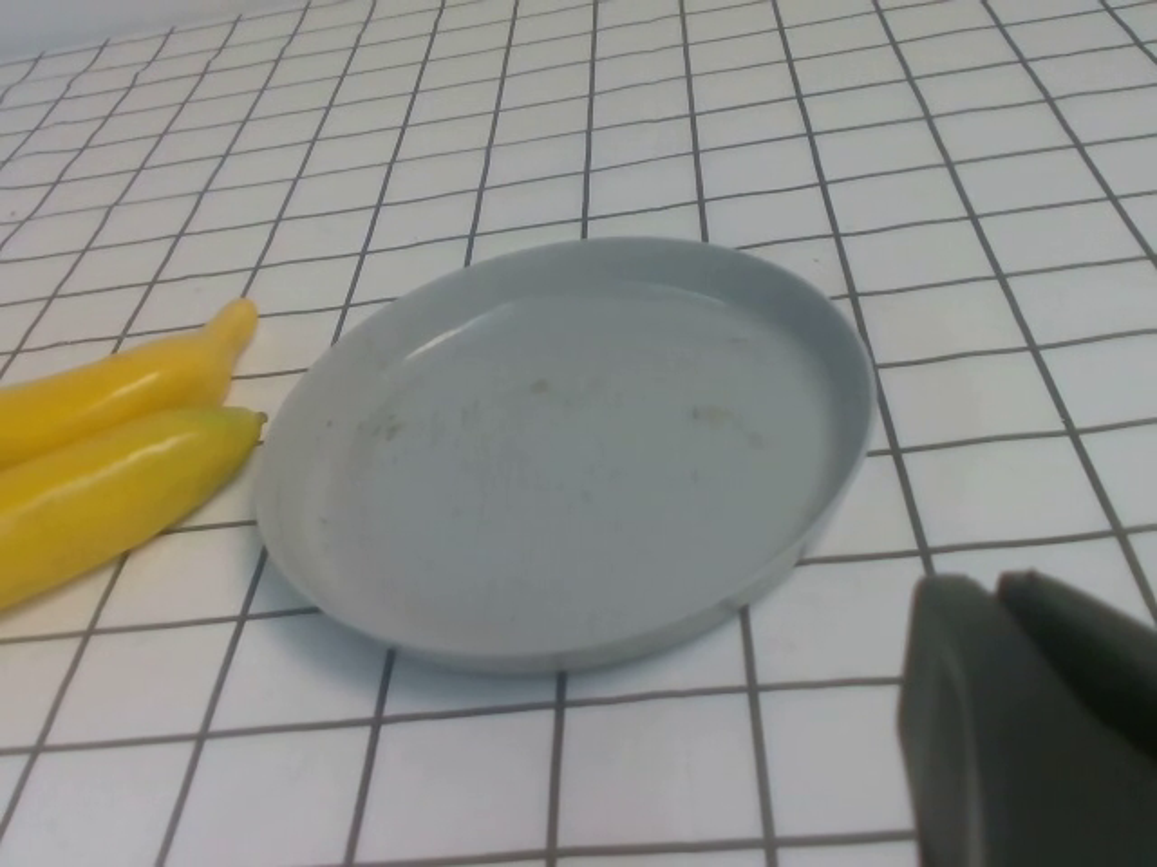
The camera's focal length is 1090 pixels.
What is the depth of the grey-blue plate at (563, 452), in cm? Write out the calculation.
Real span: about 19.1 cm
Edges: (260, 530), (873, 382)
Span in the image = sqrt((873 - 260)^2 + (530 - 382)^2) = 631 px
Depth = focal length * real span / span in the image = 1090 * 19.1 / 631 = 33.0 cm
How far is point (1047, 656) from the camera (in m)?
0.097
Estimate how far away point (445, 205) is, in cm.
49.8
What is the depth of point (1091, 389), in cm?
33.7
